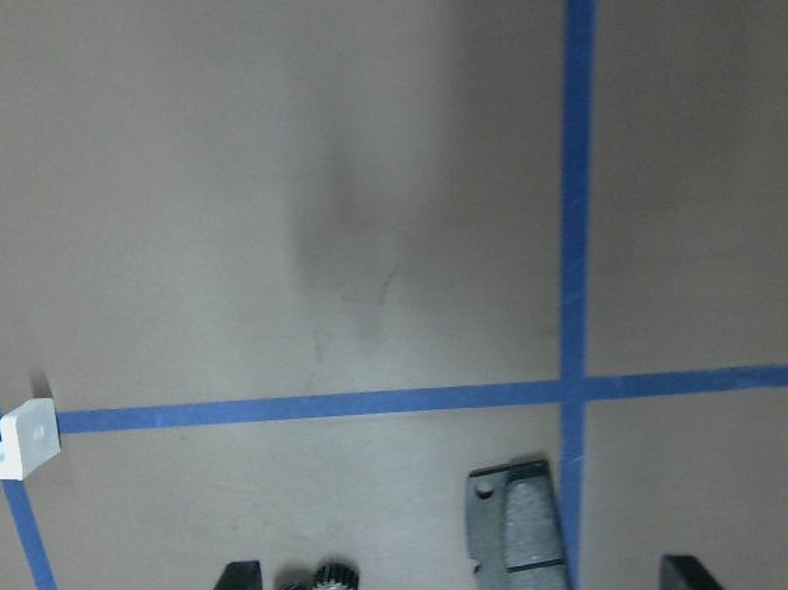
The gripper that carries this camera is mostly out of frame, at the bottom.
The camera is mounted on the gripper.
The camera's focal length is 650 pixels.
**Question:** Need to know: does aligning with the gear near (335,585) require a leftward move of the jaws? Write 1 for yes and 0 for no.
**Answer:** 1

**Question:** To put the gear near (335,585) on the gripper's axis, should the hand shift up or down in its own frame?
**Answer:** down

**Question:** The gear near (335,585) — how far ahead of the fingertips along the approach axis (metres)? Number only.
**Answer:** 0.121

